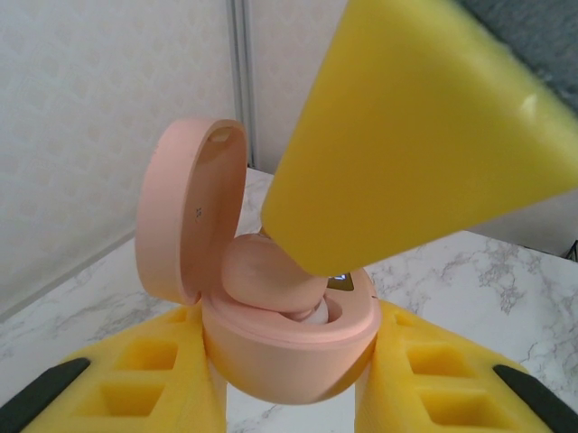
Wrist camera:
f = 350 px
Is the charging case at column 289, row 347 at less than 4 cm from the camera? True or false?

false

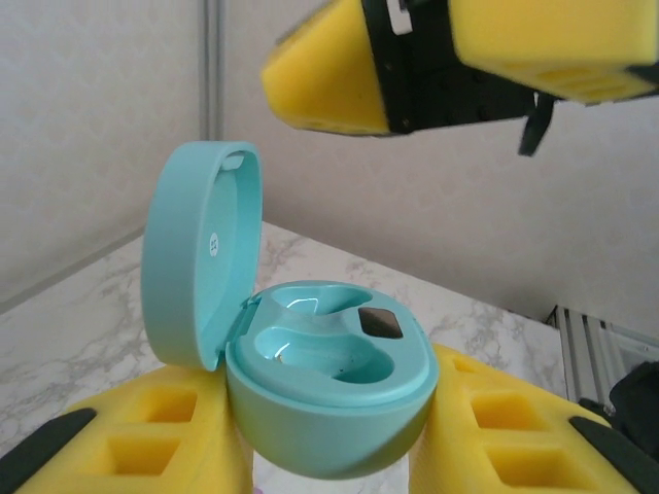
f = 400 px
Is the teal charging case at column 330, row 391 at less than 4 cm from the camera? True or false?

false

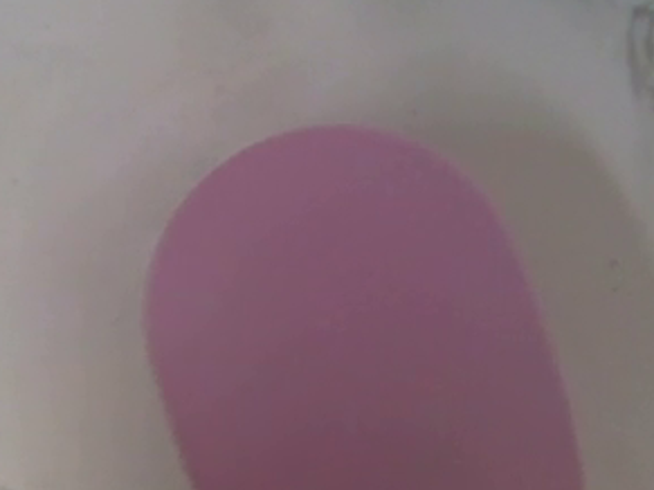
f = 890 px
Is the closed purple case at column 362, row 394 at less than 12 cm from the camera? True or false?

true

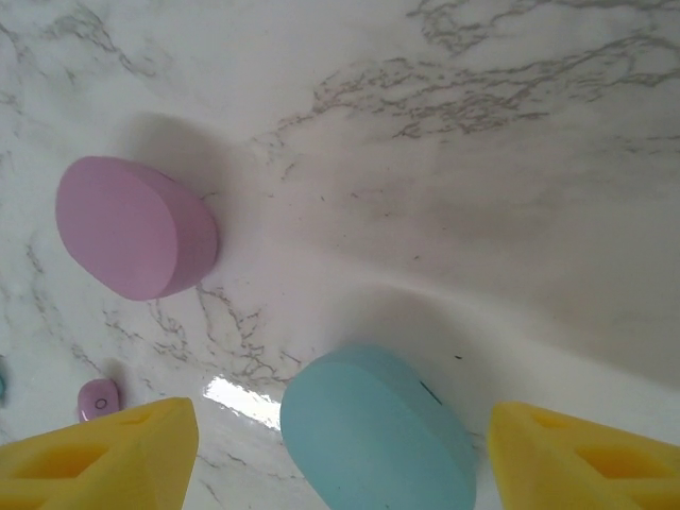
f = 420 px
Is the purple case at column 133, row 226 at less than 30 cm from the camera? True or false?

true

